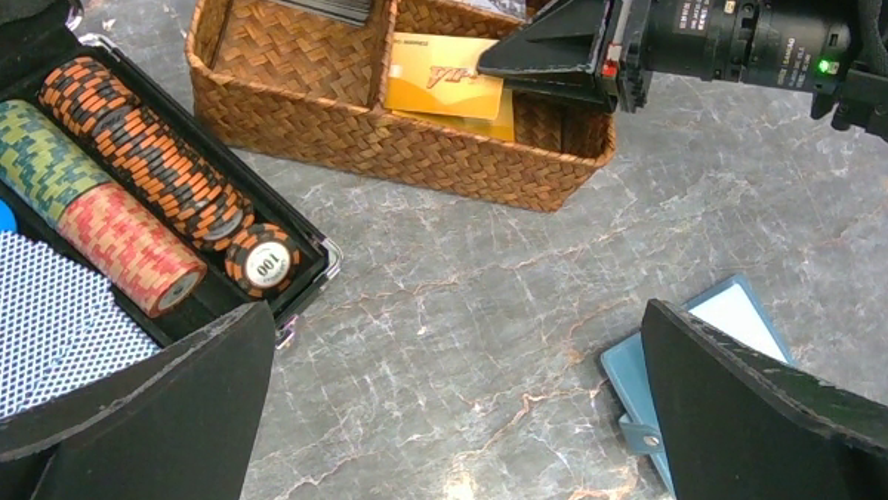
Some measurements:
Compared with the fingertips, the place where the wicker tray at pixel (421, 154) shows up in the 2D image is higher.
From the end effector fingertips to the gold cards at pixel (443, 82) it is 29.9 centimeters.
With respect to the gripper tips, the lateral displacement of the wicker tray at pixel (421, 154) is 2.5 centimeters left.
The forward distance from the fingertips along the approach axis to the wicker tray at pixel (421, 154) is 21.4 centimeters.
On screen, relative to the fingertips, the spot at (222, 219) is higher.
